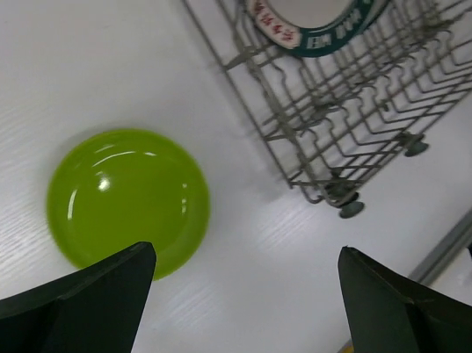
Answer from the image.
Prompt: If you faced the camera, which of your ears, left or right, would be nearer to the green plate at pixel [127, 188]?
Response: Right.

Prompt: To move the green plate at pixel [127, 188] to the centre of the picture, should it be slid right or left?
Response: Right.

